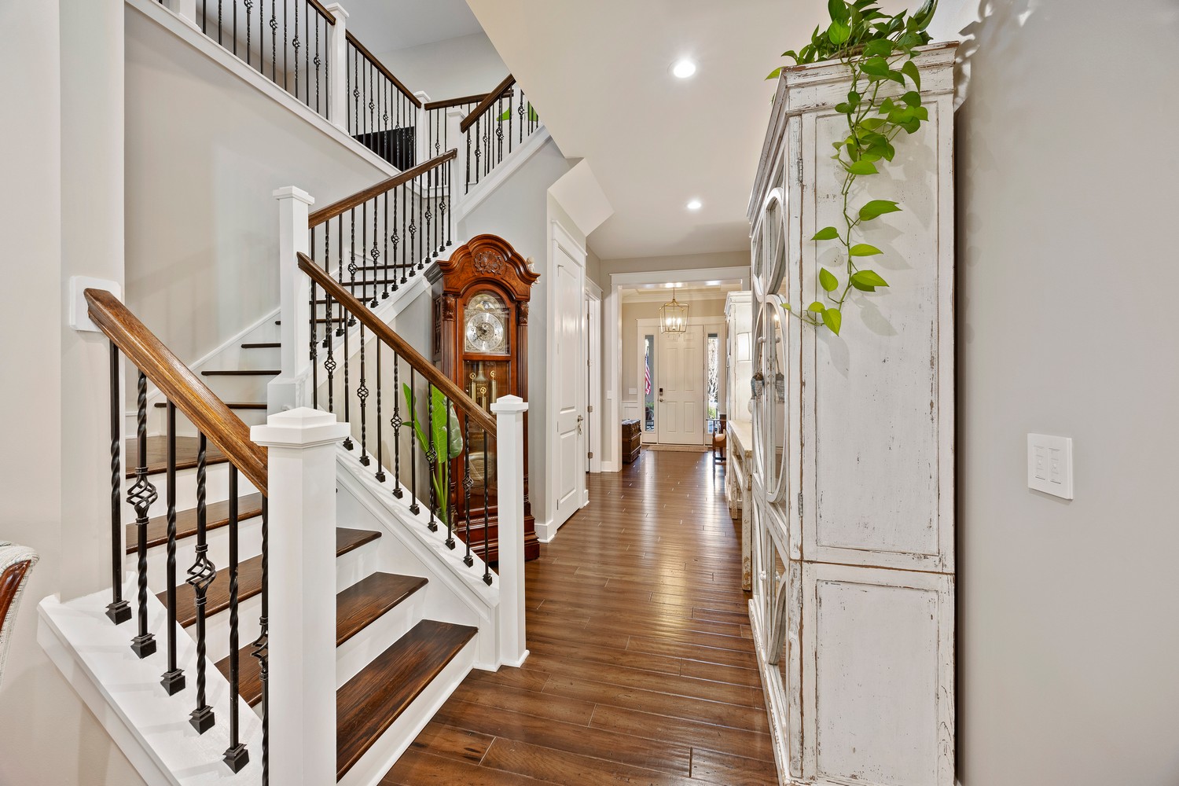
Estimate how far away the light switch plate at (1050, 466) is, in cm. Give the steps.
Opposite edges: (1050, 435), (1050, 494)
Actual size ≈ 11.6 cm
Size in the image = 494 - 435 = 59 px
Focal length ≈ 490 px
Depth = focal length × actual size / size in the image = 490 × 11.6 / 59 = 96.3 cm
